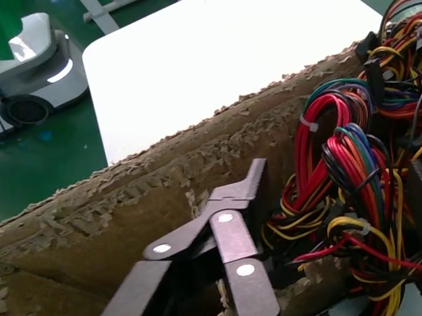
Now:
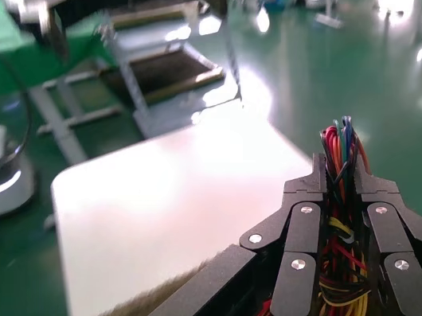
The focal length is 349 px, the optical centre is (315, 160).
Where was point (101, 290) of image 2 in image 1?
hidden
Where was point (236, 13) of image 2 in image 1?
out of view
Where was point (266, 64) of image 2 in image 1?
out of view
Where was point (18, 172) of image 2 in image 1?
[71, 59]
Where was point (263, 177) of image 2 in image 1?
[313, 30]
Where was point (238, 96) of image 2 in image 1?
out of view
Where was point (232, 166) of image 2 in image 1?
[274, 20]
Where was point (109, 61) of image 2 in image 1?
out of view
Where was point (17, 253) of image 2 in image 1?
[88, 138]
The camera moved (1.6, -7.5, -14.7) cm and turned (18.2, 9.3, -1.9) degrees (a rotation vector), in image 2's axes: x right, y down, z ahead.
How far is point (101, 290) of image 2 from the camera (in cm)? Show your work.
Same point in image 1: hidden, so can't triangulate
Estimated depth ≈ 64.8 cm
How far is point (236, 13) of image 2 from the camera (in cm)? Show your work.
Same point in image 1: out of view, so can't triangulate
Estimated depth ≈ 400.1 cm
